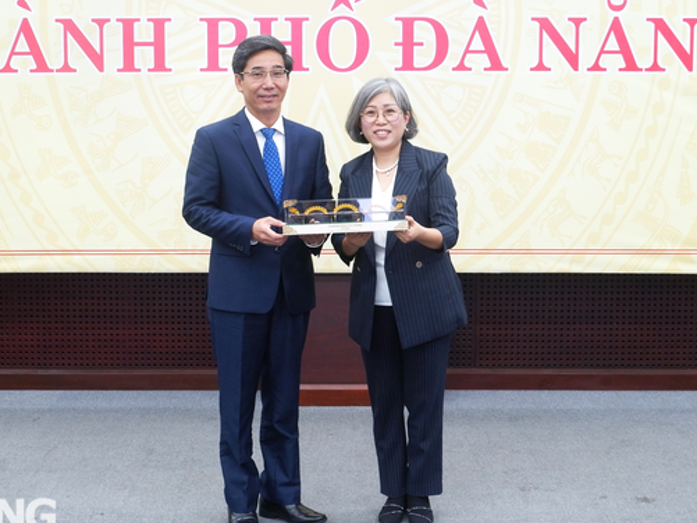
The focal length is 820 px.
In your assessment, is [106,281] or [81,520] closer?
[81,520]

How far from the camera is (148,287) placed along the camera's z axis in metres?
4.16

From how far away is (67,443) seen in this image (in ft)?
11.2

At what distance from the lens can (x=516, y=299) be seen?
4.21 metres

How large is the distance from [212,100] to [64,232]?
94cm

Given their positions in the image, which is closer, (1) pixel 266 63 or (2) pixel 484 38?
(1) pixel 266 63

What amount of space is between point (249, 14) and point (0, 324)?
2022mm

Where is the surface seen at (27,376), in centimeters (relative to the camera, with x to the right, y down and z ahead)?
(-164, 59, 412)

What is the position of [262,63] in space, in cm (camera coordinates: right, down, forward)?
(-26, -59, 242)

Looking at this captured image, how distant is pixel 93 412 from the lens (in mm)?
3834

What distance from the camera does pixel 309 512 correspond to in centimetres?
271

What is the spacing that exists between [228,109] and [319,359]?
131 centimetres

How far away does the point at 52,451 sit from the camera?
131 inches

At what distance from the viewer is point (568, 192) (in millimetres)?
3875

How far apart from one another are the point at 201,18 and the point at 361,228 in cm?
188

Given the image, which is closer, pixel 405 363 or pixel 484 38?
pixel 405 363

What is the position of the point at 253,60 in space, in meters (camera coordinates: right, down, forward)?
(-0.28, -0.60, 2.43)

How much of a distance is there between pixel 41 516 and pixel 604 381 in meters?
2.77

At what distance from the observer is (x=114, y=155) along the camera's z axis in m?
3.79

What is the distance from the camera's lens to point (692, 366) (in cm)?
427

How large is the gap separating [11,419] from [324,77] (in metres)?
2.14
